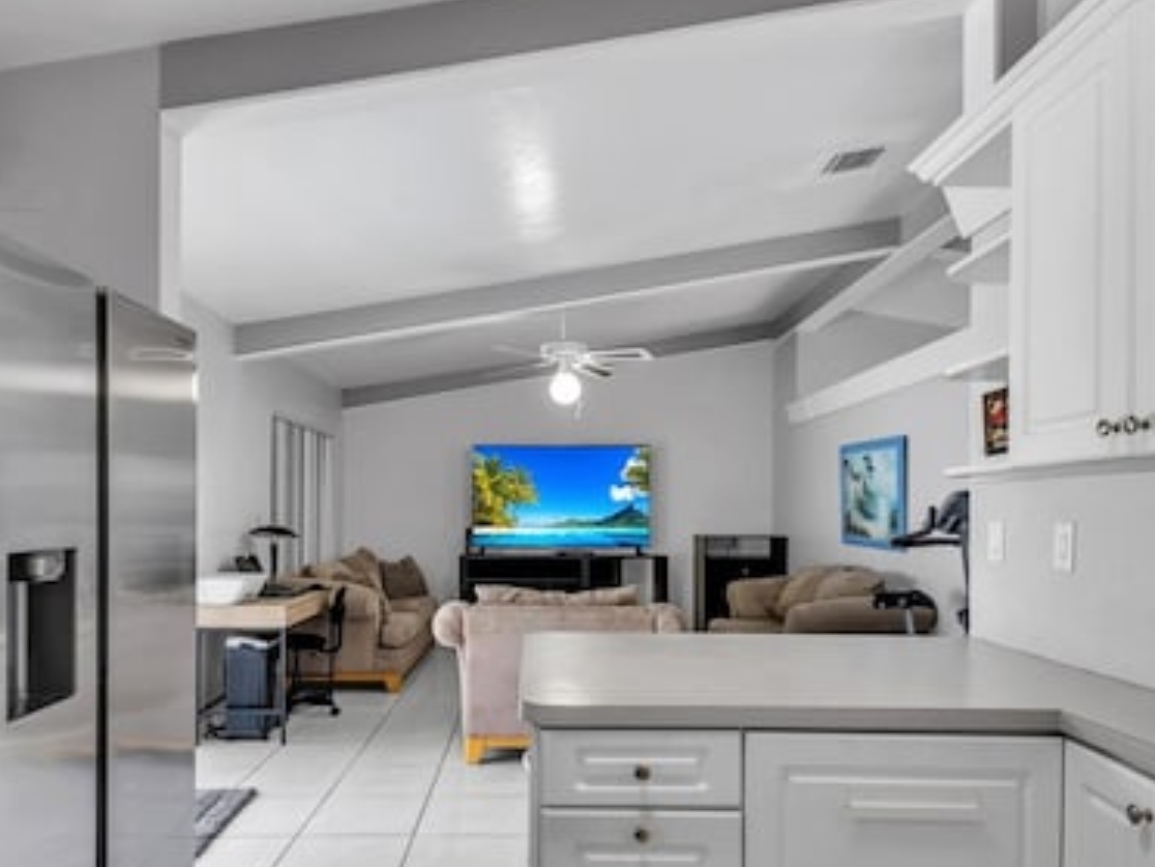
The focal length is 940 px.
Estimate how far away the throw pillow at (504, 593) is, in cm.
497.3
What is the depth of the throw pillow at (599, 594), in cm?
501.8
